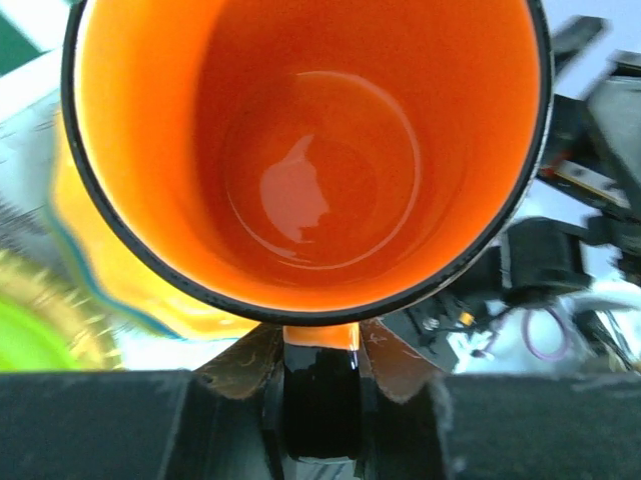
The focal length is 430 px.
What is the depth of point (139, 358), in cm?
27.3
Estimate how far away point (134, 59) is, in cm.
9.5
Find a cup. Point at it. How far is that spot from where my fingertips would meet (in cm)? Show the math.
Where the fingertips would meet: pixel (325, 298), depth ≈ 14.9 cm
Cup: pixel (306, 134), depth ≈ 15.2 cm
Ahead = object depth - fingertip depth = 15.2 - 14.9 = 0.3 cm
Right of the fingertips ≈ -0.7 cm
Down from the fingertips ≈ -5.8 cm
Total distance = sqrt(ahead^2 + right^2 + down^2) = sqrt(0.3^2 + (-0.7)^2 + (-5.8)^2) = 5.8 cm
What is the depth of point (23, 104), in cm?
25.9
